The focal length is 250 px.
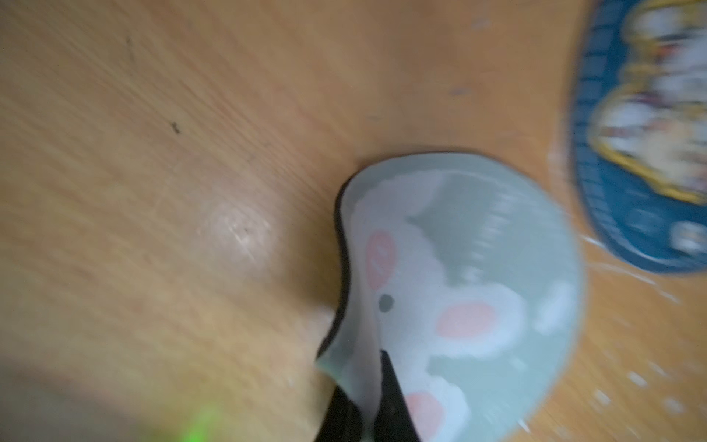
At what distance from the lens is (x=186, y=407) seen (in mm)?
123

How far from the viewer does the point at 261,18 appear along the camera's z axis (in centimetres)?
8.5

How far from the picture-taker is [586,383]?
0.526 feet

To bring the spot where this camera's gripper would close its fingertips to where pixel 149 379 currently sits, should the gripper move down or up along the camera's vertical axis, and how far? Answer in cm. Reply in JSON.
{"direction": "down", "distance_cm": 1.9}

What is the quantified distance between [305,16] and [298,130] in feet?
0.118

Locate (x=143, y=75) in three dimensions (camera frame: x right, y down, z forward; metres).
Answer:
(-0.073, -0.046, 0.084)

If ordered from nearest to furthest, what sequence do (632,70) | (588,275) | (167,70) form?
(167,70) → (632,70) → (588,275)

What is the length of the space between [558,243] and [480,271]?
0.143ft

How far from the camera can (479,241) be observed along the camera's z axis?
0.381ft

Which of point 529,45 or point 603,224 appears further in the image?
point 603,224

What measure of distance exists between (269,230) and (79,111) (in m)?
0.072

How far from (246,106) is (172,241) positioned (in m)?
0.059

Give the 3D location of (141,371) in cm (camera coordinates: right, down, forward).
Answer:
(-9.9, 6.5, 11.4)

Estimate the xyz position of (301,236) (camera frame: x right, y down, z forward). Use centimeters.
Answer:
(-2.4, 0.6, 10.7)

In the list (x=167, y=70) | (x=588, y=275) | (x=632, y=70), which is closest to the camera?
(x=167, y=70)

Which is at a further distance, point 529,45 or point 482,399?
point 482,399

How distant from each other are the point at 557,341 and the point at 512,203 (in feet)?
0.303

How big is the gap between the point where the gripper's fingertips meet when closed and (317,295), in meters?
0.033

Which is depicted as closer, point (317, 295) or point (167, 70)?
point (167, 70)

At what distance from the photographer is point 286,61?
89 mm

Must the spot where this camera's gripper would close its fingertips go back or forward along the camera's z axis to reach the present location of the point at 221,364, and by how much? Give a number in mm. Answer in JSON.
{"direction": "forward", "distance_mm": 23}

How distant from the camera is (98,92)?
0.084 meters

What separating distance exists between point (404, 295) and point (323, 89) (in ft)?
0.296

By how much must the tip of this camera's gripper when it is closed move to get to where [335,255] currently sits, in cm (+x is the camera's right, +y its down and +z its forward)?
(-1.0, -3.6, 1.6)

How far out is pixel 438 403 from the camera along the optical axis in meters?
0.141

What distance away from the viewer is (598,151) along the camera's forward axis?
114 millimetres

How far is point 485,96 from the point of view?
4.02 inches
